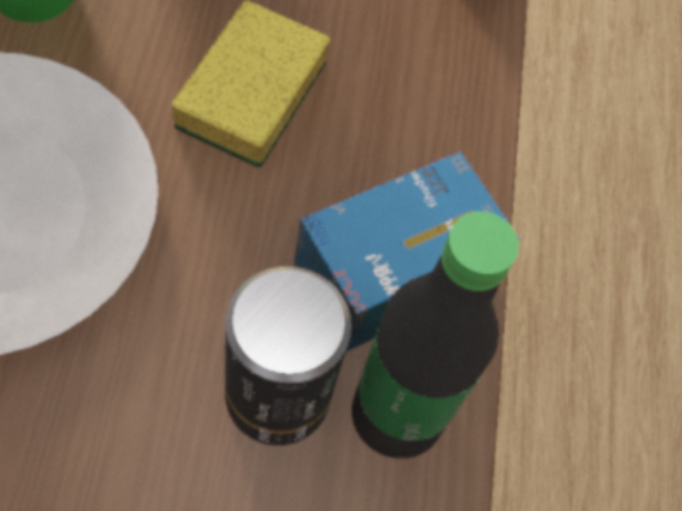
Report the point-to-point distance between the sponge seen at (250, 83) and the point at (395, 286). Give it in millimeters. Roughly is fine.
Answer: 195 mm
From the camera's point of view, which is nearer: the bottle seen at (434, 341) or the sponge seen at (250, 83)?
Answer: the bottle
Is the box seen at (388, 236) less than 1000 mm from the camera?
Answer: yes
